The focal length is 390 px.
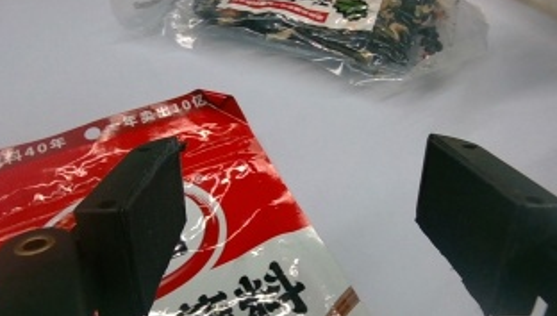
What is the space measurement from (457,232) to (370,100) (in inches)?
7.11

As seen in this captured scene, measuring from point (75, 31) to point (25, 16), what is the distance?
0.051 m

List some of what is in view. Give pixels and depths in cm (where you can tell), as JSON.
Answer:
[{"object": "red packet", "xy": [213, 261], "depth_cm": 16.7}, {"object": "clear bag", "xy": [320, 11]}]

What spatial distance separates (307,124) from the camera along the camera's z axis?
0.243 m

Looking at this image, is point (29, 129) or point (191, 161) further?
point (29, 129)

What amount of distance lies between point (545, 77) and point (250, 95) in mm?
222

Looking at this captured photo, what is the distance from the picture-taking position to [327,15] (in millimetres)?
293

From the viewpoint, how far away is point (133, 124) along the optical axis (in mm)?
207

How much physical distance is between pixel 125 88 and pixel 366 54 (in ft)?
0.534

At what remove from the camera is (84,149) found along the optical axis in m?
0.196

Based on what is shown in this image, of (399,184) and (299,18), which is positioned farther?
(299,18)

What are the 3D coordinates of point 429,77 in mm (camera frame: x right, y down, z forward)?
(110, -58, 285)

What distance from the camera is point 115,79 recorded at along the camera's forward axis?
267 mm

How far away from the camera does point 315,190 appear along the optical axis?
0.206 m

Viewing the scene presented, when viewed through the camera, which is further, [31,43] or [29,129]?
[31,43]

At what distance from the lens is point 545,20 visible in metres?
0.359

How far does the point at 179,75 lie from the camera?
0.273 metres

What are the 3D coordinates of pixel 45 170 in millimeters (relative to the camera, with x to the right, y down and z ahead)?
(-113, 6, 187)
